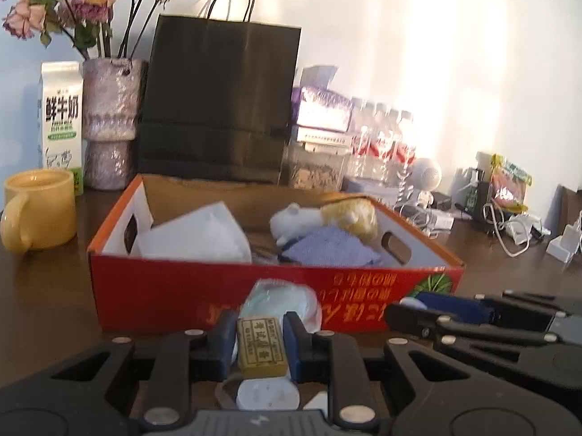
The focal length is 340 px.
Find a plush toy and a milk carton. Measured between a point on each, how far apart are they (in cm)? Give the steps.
Plush toy: pixel (353, 215), depth: about 36.7 cm
Milk carton: pixel (62, 82), depth: about 43.0 cm
Gap in the image plane: about 48.2 cm
Depth gap = 43.0 - 36.7 = 6.3 cm
Distance = sqrt(gap in the image plane^2 + depth gap^2) = sqrt(48.2^2 + 6.3^2) = 48.6 cm
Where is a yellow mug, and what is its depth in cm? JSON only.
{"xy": [40, 211], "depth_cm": 31.7}
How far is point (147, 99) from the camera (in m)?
0.515
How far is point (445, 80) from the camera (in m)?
0.668
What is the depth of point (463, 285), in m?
0.402
